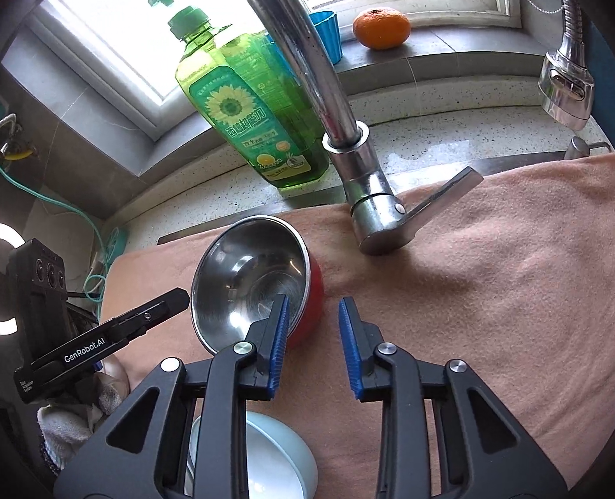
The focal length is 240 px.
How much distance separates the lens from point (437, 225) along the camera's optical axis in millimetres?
170

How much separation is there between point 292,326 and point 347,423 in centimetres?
9.8

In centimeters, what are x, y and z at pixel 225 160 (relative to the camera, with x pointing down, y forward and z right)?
(-14.5, 35.7, -13.5)

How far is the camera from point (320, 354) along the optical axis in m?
0.18

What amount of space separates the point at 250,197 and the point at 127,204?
40.8cm

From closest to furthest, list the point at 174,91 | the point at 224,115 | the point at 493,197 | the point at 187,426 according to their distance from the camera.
1. the point at 187,426
2. the point at 493,197
3. the point at 224,115
4. the point at 174,91

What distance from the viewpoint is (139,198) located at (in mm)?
450

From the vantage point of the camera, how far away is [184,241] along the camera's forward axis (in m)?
0.31

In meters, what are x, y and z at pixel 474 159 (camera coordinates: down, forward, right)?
(-0.099, 0.207, 0.186)

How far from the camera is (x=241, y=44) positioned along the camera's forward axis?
5.22 inches

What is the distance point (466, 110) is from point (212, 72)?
30.7 cm

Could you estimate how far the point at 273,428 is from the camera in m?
0.12

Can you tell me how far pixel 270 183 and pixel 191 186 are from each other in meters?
0.22

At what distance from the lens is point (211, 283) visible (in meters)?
0.19

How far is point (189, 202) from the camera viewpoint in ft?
1.34

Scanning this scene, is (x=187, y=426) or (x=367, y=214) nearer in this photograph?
(x=187, y=426)

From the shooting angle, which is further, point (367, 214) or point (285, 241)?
point (285, 241)
